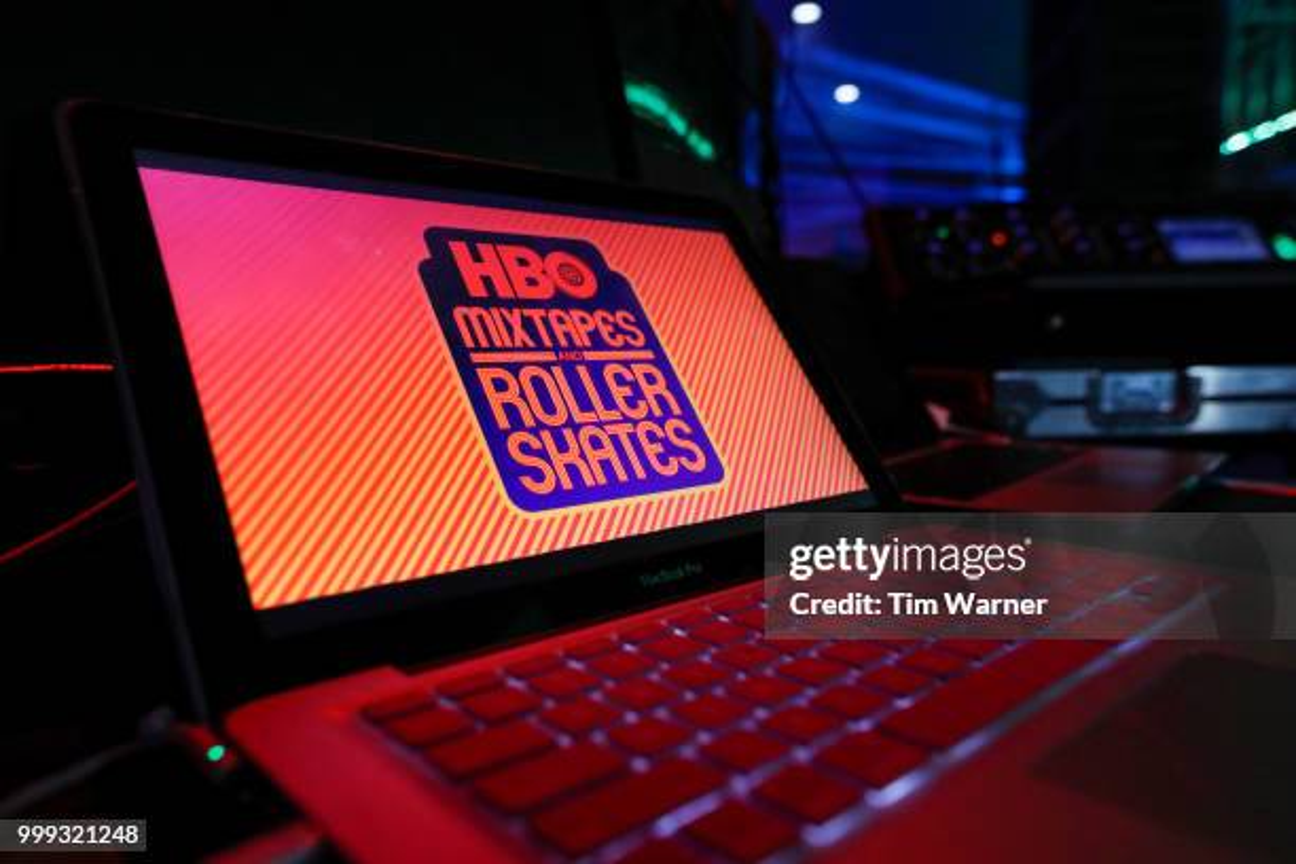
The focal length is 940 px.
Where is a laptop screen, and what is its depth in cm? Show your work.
Position in the image: (469, 375)
Opposite edges: (183, 331), (837, 433)
Size in pixels = √((837 − 183)² + (433 − 331)²) = 662 px
True size ≈ 24.6 cm
Depth = focal length × true size ÷ size in pixels = 940 × 24.6 ÷ 662 = 34.9 cm
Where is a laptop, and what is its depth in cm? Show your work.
Position in the image: (968, 452)
Opposite edges: (790, 308), (1163, 507)
Size in pixels = √((1163 − 790)² + (507 − 308)²) = 423 px
True size ≈ 27.9 cm
Depth = focal length × true size ÷ size in pixels = 940 × 27.9 ÷ 423 = 62.0 cm
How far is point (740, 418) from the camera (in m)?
0.424
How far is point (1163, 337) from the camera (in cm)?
82.6
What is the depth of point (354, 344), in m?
0.330
